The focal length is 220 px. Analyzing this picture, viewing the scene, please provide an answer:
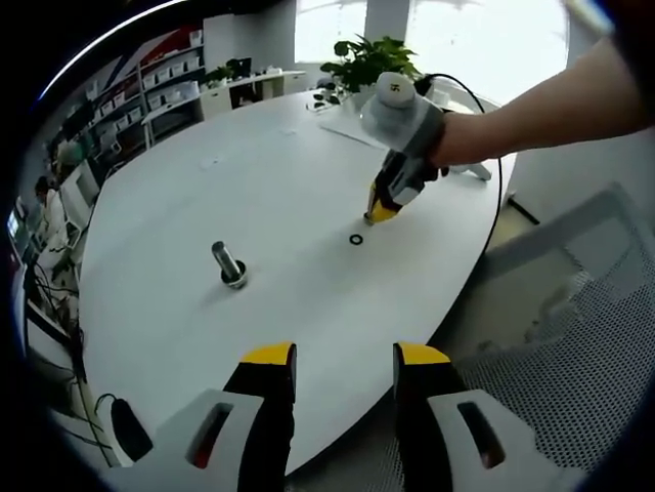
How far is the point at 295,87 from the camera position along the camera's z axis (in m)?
2.541

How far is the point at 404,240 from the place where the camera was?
0.317m

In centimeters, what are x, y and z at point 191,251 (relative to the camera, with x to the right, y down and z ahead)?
(-23.7, 0.4, 28.5)

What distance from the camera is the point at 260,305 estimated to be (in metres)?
0.242

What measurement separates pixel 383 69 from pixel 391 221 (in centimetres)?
72.4

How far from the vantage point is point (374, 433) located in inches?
6.21

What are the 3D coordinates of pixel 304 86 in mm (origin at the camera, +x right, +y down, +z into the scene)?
(-567, -2499, 2613)

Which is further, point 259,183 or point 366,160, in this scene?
point 366,160

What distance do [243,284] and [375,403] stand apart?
0.693 feet

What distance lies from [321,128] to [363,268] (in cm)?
51.7

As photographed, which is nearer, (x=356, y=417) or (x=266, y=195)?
(x=356, y=417)

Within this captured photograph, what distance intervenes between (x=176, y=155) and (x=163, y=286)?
548 millimetres

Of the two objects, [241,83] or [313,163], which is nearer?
[313,163]

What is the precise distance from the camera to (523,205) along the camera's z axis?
1.750 m

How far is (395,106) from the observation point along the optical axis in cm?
15.3

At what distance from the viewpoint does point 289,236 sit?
1.022 feet

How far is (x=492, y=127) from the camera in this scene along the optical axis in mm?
153

